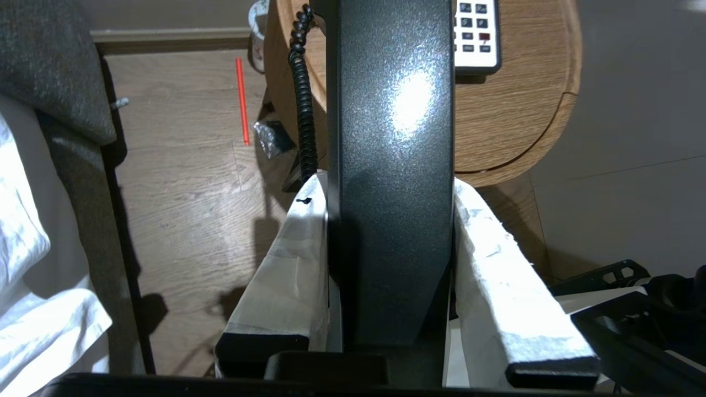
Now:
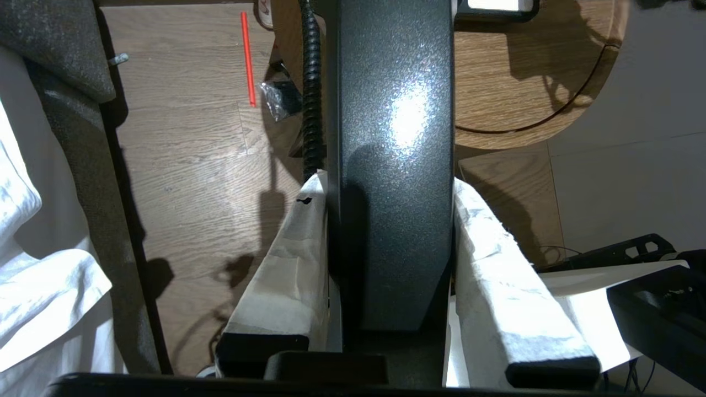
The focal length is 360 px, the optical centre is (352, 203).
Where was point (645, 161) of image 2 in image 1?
[619, 190]
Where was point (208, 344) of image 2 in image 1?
hidden
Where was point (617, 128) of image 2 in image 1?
[591, 159]
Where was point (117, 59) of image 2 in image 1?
[118, 103]
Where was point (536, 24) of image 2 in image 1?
[500, 76]
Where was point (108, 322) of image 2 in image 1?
[104, 359]
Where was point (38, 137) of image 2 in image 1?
[46, 182]
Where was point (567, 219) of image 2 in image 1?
[552, 246]
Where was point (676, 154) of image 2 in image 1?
[646, 183]
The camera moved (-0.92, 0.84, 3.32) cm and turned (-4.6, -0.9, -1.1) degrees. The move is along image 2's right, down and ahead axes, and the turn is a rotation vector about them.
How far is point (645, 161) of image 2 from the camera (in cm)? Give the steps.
Same point in image 1: (619, 190)
Lens distortion: small
Corrected for the turn = (619, 190) rotated by (4.6, 0.9, 1.1) degrees = (630, 166)
Shift in x = 630 − 645 = -15 px
Pixels from centre = 630 − 352 = 278 px
Depth = (focal length × move right − pixels from centre × move ahead) ÷ shift = (360 × (-0.92) − 278 × 3.32) ÷ (-15) = (-331.2 − 922.96) ÷ (-15) = -1254.16 ÷ (-15) = 83.6 cm
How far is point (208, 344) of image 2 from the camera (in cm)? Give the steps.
Same point in image 1: hidden, so can't triangulate
Depth ≈ 80.7 cm
